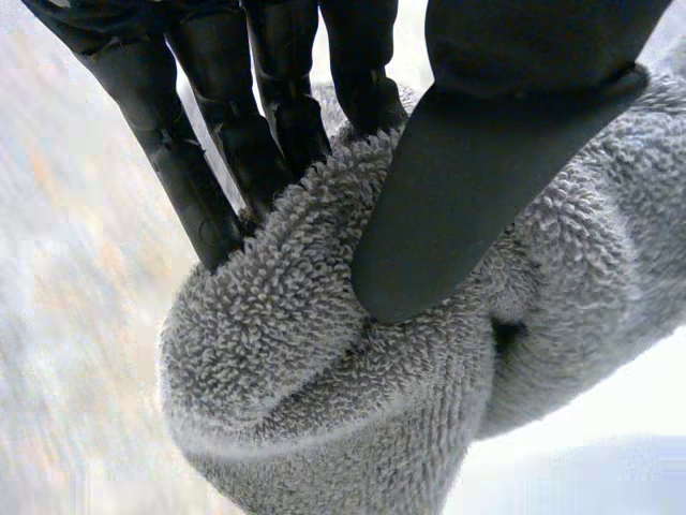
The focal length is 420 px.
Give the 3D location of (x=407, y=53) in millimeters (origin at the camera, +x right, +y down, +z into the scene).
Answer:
(115, -376, 756)

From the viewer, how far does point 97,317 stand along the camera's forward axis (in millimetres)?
601

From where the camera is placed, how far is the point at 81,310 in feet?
1.961

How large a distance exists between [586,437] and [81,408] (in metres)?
0.658

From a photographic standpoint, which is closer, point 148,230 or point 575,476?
point 575,476

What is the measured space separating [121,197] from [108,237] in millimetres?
63

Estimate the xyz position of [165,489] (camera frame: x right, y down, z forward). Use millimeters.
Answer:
(-252, 323, 589)

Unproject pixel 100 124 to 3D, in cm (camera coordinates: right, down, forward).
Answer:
(-37.1, -20.7, 63.6)

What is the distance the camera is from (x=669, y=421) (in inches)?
18.33

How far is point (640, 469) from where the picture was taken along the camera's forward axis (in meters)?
0.422

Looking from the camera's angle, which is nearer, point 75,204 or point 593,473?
point 593,473

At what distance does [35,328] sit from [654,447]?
30.60 inches

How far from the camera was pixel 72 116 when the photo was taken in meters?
0.629

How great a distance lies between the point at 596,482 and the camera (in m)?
0.423

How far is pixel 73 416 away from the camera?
0.578 m

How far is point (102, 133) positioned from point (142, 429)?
443 millimetres

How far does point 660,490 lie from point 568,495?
81 mm

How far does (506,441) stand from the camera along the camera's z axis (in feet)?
1.826

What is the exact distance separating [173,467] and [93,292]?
0.903 feet

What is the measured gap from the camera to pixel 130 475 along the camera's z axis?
0.582m
